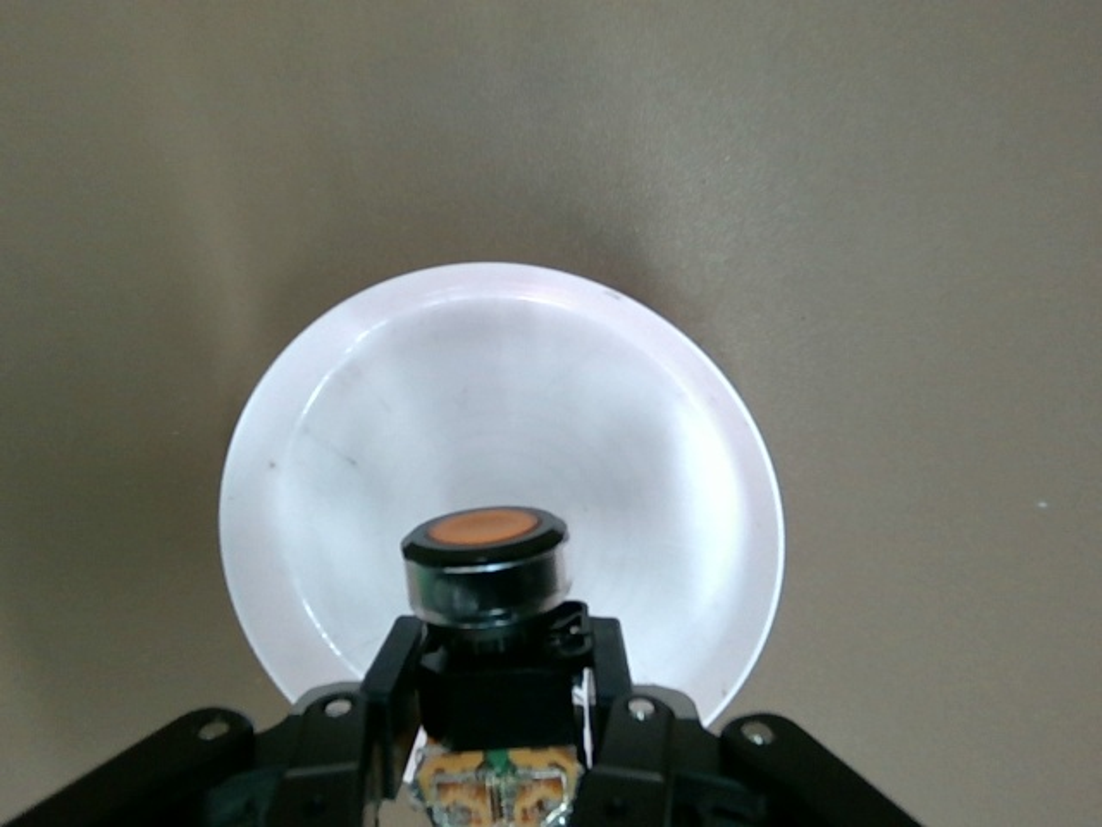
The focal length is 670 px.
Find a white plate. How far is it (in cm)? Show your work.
Location: (460, 386)
Endpoints: (224, 472), (779, 500)
Apparent size = √((779 - 224)² + (500 - 472)²) = 556 px
Real size ≈ 18.2 cm
Distance from the camera = focal length × real size / apparent size = 670 × 18.2 / 556 = 21.9 cm
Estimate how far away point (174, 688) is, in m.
0.257
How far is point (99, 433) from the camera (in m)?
0.239
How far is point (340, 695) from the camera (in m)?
0.121
